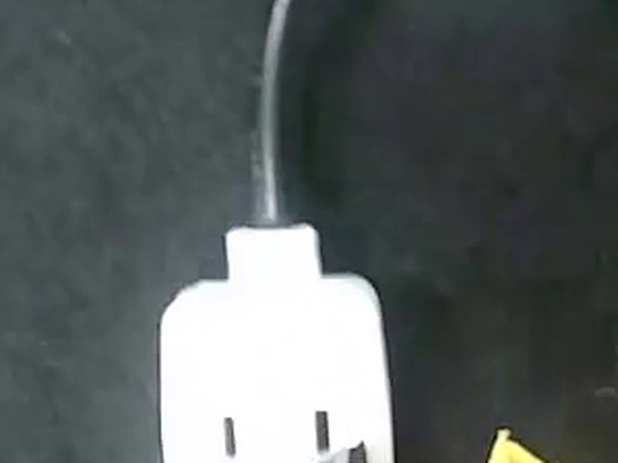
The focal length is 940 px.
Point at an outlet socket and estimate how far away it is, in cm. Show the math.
Location: (267, 368)
Edges: (163, 443), (392, 431)
Apparent span = sqrt((392 - 163)^2 + (443 - 431)^2) = 229 px
Actual span ≈ 3.0 cm
Distance from the camera = focal length * actual span / apparent span = 940 * 3.0 / 229 = 12.3 cm
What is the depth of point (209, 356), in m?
0.12
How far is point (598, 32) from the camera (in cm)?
11.9
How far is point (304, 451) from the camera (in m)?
0.12
